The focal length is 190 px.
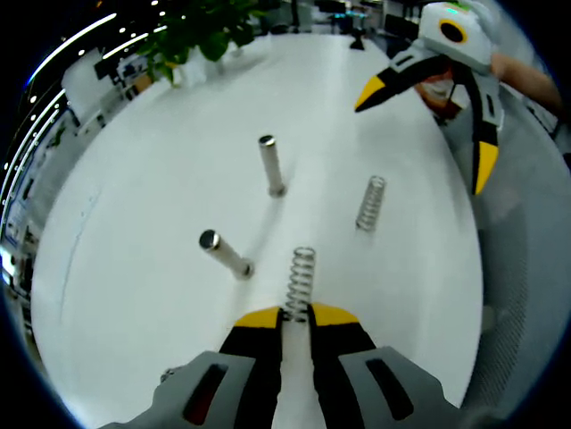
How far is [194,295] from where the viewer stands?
5.03 inches

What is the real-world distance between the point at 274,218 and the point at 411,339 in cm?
14.8

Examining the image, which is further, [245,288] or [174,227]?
[174,227]

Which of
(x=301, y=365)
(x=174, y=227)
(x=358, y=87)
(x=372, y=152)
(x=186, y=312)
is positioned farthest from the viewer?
(x=358, y=87)

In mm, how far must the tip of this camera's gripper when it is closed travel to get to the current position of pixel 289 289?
15

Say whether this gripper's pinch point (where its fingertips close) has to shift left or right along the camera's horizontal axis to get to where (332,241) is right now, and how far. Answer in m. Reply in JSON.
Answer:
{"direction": "right", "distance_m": 0.028}

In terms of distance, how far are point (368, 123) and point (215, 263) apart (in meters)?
0.243

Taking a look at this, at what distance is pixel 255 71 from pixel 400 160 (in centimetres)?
42.2

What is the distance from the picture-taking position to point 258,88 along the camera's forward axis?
303 millimetres

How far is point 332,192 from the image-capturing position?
0.165 m

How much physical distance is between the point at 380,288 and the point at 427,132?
24.5cm

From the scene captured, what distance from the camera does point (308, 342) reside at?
0.107 m

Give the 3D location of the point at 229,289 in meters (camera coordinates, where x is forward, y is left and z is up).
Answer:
(0.130, 0.046, -0.053)

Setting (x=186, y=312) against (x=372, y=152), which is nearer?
(x=186, y=312)

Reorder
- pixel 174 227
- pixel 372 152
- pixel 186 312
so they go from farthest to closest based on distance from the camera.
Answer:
pixel 372 152, pixel 174 227, pixel 186 312

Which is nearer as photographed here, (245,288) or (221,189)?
(245,288)

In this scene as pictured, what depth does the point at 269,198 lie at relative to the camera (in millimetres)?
167

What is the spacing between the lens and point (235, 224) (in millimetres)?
157

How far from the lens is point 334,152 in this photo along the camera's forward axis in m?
0.191

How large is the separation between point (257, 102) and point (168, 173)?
181mm

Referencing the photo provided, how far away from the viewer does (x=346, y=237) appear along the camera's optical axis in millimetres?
143

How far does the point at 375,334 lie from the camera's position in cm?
10.4

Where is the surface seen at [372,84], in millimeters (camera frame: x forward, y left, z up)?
(151, -86, 142)

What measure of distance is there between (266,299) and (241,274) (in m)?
0.025

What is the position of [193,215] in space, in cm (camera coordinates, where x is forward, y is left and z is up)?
(16.5, 9.4, 0.3)

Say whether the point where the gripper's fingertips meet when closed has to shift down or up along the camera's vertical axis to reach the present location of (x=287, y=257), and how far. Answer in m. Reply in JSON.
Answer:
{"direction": "up", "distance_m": 0.030}

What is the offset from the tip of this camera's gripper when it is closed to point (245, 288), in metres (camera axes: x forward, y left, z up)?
(0.014, 0.037, 0.008)
